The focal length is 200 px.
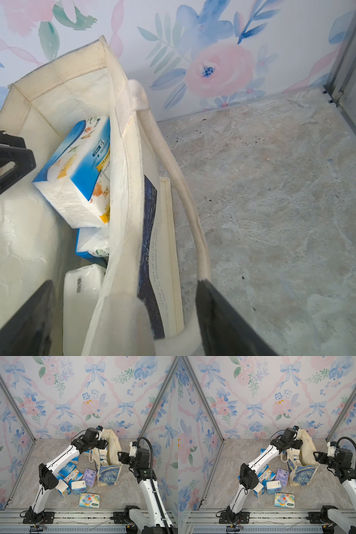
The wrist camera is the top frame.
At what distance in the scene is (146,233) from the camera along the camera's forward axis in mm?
133

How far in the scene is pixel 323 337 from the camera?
301mm

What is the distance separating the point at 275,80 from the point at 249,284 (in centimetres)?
42.3

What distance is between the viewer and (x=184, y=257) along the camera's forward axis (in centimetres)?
36.9

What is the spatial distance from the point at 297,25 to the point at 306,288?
43.2cm

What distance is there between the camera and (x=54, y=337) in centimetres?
20.4

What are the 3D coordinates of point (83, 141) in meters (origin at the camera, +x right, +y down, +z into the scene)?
(-0.130, -0.047, 0.249)

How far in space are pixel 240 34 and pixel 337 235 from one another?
37.3 cm

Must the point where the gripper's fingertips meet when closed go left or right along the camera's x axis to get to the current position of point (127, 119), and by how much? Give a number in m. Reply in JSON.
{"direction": "left", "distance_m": 0.024}

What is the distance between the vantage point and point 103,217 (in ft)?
0.782

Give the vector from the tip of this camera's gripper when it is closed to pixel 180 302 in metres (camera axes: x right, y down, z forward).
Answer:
(0.023, 0.136, 0.239)

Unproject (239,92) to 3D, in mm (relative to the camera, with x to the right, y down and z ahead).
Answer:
(140, -196, 540)

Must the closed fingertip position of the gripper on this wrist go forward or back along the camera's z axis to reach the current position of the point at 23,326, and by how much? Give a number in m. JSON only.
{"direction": "back", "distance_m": 0.036}

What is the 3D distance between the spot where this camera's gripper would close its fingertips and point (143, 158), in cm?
9.3

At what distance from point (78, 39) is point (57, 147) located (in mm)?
271

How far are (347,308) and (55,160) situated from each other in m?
0.418

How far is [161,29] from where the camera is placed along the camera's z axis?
0.409 metres

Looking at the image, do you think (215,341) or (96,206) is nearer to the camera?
(215,341)

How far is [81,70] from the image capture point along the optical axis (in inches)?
9.28

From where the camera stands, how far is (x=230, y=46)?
1.497 feet

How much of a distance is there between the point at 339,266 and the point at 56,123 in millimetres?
450

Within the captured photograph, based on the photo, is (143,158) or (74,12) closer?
(143,158)

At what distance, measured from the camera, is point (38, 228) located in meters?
0.214

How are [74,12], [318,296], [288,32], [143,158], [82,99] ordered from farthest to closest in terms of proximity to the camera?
[288,32]
[74,12]
[318,296]
[82,99]
[143,158]

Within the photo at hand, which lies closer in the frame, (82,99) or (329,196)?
(82,99)

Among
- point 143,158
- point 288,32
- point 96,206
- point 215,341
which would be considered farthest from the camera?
point 288,32

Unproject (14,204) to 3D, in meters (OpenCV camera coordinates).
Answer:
(-0.193, 0.030, 0.197)
